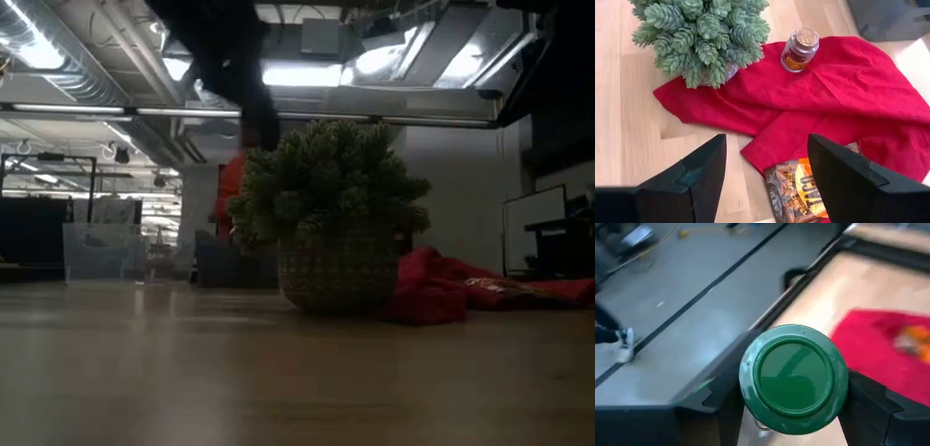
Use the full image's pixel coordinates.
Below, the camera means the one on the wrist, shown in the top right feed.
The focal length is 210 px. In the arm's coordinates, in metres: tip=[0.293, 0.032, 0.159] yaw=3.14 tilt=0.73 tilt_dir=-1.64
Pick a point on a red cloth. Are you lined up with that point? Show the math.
Red cloth: pixel (846, 100)
Going straight down, the gripper lands at: (749, 169)
Gap right in the picture ≈ 0.117 m
Gap up in the picture ≈ 0.076 m
Picture right, in the arm's axes = (cos(yaw), sin(yaw)) = (cos(3.14), sin(3.14)) = (-1.000, 0.002)
Picture up, in the arm's axes = (-sin(yaw), cos(yaw)) = (-0.002, -1.000)
Move = gap right * picture right + gap up * picture up = 0.117 * (-1.000, 0.002) + 0.076 * (-0.002, -1.000) = (-0.117, -0.076) m
Target = tip + move = (0.293, 0.032) + (-0.117, -0.076) = (0.176, -0.044) m
Distance to move = sqrt((-0.117)^2 + (-0.076)^2) = 0.140 m
Lined up (within 0.02 m)? 0.140 >= 0.02, so no
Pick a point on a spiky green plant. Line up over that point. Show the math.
Spiky green plant: pixel (700, 28)
Going straight down, the gripper lands at: (749, 169)
Gap right in the picture ≈ -0.048 m
Gap up in the picture ≈ 0.102 m
Picture right, in the arm's axes = (cos(yaw), sin(yaw)) = (cos(3.14), sin(3.14)) = (-1.000, 0.002)
Picture up, in the arm's axes = (-sin(yaw), cos(yaw)) = (-0.002, -1.000)
Move = gap right * picture right + gap up * picture up = -0.048 * (-1.000, 0.002) + 0.102 * (-0.002, -1.000) = (0.048, -0.102) m
Target = tip + move = (0.293, 0.032) + (0.048, -0.102) = (0.341, -0.070) m
Distance to move = sqrt(0.048^2 + (-0.102)^2) = 0.113 m
Lined up to begin with (within 0.02 m)? 0.113 >= 0.02, so no
